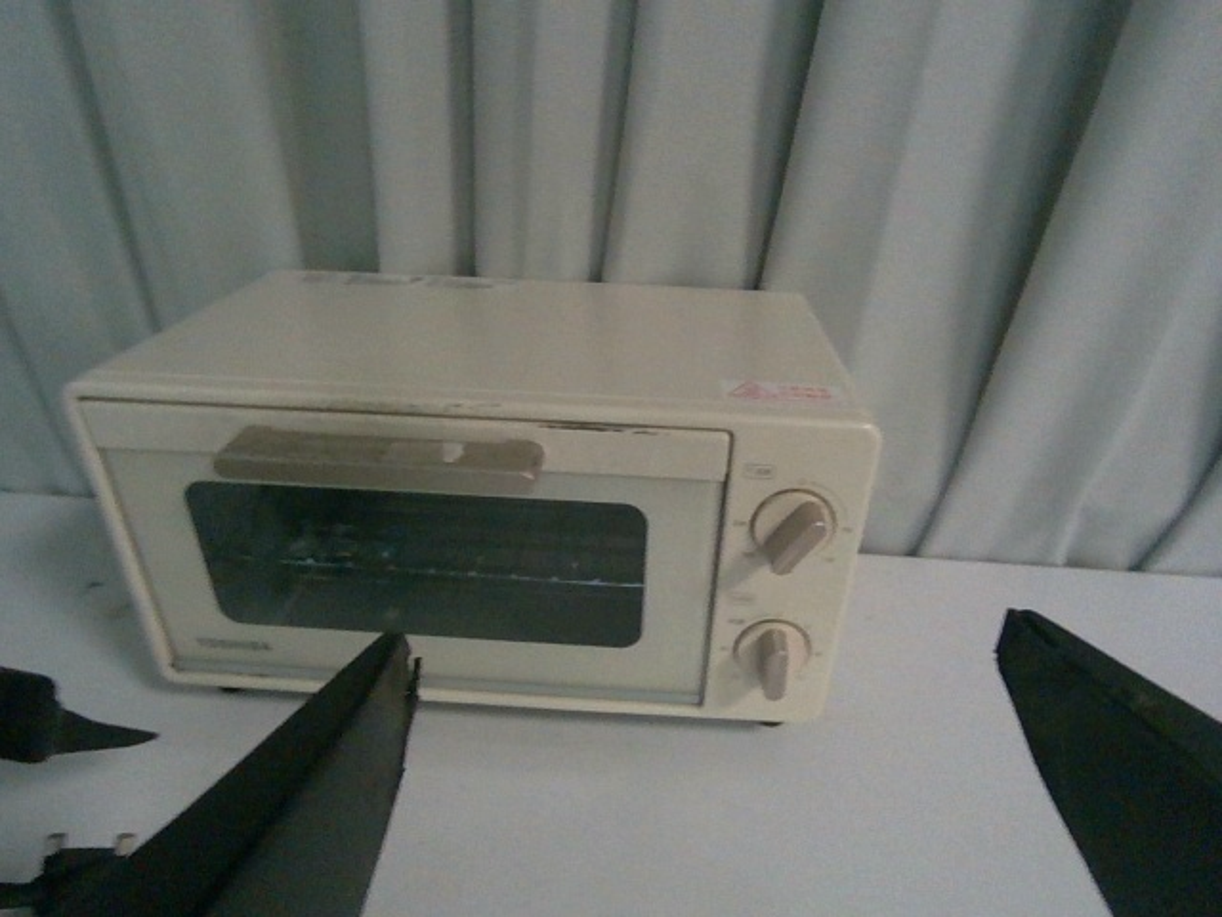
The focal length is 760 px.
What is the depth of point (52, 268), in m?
0.500
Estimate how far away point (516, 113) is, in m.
0.426
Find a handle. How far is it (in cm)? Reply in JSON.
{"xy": [264, 453], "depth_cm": 30.4}
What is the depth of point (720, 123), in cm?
43.3
